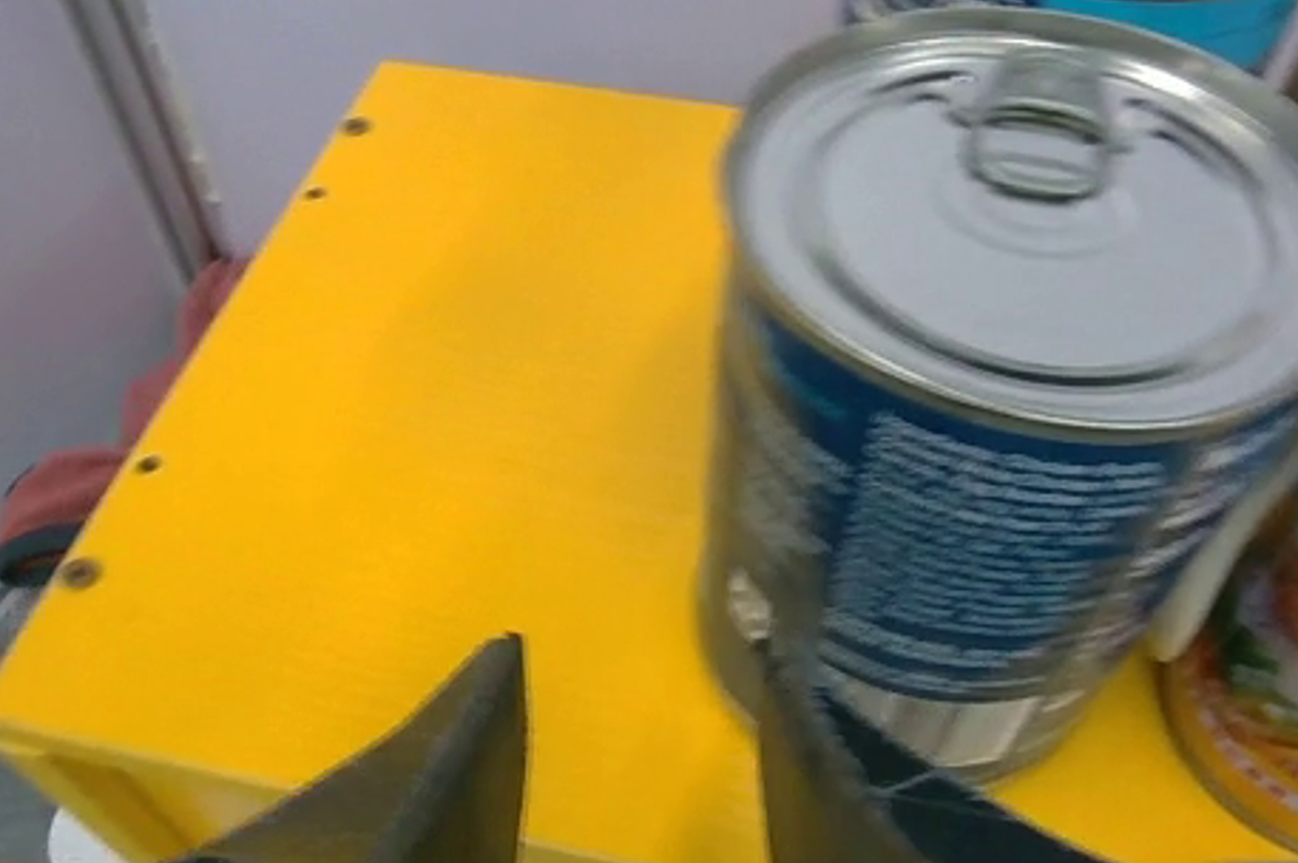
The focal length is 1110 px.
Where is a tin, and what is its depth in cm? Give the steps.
Pixel: (1055, 273)
Opposite edges: (729, 293), (1255, 475)
Span in pixels = sqrt((1255 - 729)**2 + (475 - 293)**2) = 557 px
Actual span ~ 7.1 cm
Depth = focal length * actual span / span in pixels = 1110 * 7.1 / 557 = 14.1 cm
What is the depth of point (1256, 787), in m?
0.201
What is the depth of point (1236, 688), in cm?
19.5
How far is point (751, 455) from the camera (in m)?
0.161
